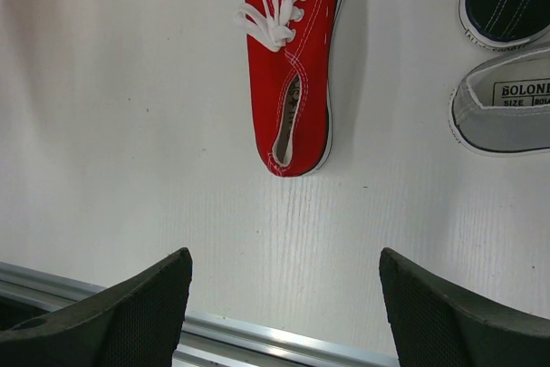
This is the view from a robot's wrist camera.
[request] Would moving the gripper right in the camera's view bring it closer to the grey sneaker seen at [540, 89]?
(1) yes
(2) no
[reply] (1)
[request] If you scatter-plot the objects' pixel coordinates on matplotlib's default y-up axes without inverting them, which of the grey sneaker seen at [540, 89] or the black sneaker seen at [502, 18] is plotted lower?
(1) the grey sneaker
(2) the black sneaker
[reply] (2)
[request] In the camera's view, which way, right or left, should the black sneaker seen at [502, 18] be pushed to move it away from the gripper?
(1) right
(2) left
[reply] (1)
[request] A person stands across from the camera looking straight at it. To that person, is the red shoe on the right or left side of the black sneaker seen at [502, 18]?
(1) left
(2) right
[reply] (2)
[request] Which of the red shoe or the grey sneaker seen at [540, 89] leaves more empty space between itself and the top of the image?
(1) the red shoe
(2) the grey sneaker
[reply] (2)
